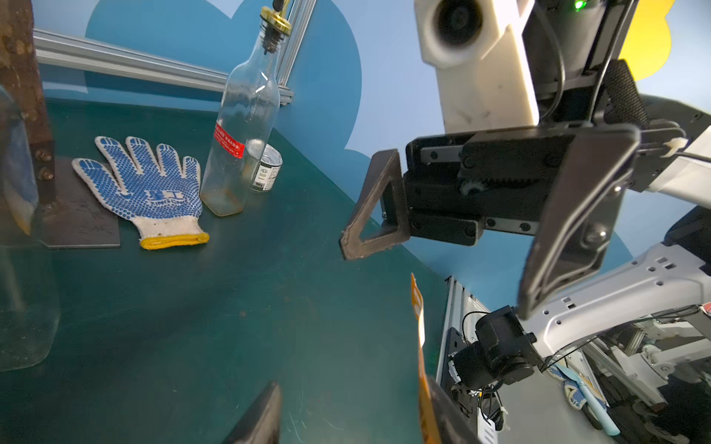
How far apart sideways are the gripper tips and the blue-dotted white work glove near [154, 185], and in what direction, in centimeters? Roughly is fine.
Left 27cm.
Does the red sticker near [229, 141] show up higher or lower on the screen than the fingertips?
Higher.
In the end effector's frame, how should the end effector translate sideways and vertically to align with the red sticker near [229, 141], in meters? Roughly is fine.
Left 0.16m / up 0.05m.
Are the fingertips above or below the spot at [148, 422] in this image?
Above.
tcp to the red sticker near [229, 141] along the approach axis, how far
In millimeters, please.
282mm.
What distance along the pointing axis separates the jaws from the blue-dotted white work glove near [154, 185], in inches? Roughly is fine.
11in.
